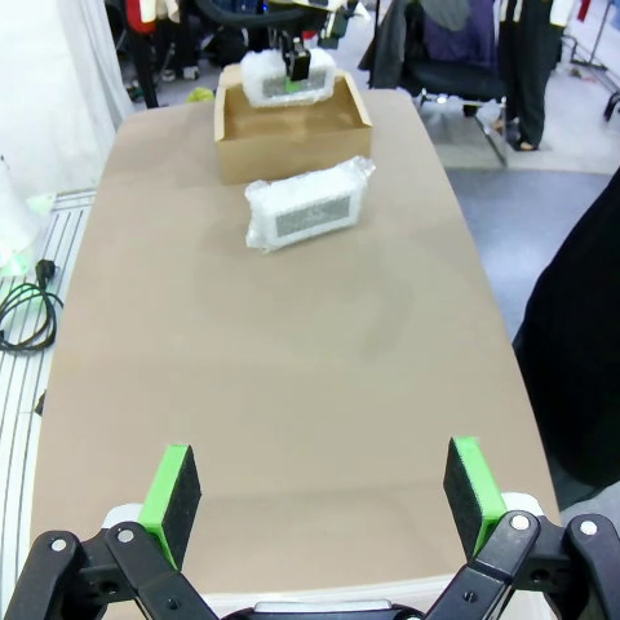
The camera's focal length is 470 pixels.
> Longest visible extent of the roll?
about 16 centimeters
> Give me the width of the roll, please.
about 9 centimeters
